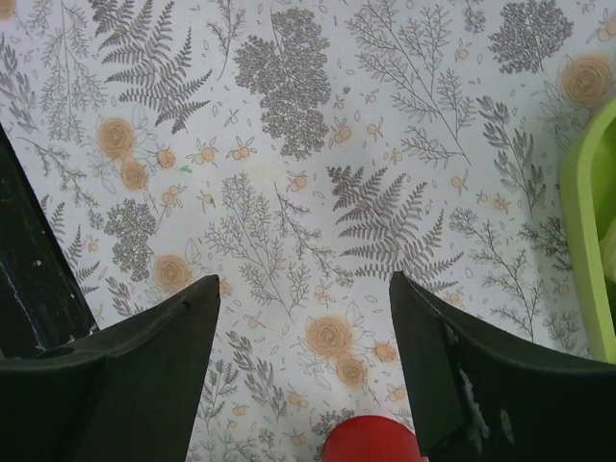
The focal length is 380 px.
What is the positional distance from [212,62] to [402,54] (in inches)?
6.83

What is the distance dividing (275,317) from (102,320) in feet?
0.636

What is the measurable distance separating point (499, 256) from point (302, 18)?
275 mm

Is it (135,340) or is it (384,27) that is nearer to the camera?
(135,340)

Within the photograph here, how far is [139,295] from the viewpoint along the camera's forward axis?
0.397 meters

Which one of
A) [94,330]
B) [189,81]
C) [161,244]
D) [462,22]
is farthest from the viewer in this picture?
[94,330]

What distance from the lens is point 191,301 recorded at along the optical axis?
0.375 feet

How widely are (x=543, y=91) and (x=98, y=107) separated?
0.411m

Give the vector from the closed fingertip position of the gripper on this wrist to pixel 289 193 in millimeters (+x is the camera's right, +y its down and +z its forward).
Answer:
(-17, -58, 209)

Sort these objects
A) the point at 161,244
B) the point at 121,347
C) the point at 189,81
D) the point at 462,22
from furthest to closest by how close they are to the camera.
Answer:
the point at 161,244, the point at 189,81, the point at 462,22, the point at 121,347

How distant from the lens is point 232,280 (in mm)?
379

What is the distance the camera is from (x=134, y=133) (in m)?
0.372

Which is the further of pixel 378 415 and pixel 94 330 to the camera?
pixel 94 330

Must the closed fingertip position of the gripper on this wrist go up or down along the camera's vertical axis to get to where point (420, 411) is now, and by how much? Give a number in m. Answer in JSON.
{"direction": "down", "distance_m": 0.033}

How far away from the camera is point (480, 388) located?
0.072m

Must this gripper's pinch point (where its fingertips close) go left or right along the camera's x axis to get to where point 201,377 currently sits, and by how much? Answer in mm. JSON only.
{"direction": "left", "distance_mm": 34}

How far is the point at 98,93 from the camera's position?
0.372m

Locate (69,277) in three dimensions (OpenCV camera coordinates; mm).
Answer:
(-263, 47, 412)

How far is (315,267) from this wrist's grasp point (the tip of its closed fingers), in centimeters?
21.6

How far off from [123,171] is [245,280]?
16.6 centimetres

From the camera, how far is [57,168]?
0.391 m

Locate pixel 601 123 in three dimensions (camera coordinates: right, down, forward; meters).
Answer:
(0.188, -0.071, 0.240)

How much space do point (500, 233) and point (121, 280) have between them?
1.238 ft

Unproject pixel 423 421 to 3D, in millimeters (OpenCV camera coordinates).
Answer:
(33, 54, 108)

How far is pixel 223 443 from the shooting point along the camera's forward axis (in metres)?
0.409

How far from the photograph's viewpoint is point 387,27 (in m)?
0.324

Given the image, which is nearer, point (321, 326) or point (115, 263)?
point (321, 326)
